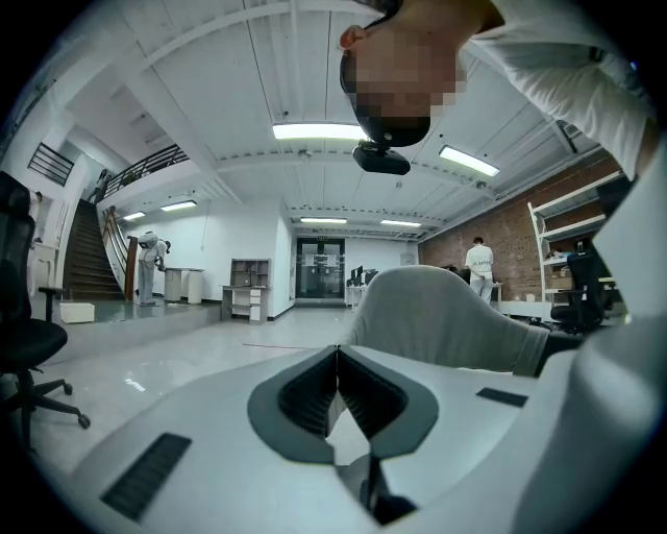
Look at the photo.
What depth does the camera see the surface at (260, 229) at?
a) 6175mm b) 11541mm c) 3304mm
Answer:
c) 3304mm
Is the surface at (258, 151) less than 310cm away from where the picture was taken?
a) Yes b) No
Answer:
a) Yes
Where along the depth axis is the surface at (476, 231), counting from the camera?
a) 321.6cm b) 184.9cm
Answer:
a) 321.6cm
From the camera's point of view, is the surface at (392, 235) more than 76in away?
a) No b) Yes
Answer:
b) Yes
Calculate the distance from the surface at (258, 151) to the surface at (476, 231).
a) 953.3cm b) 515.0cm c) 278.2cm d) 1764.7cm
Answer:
b) 515.0cm
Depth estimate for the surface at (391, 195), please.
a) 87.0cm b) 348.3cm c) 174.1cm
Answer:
b) 348.3cm
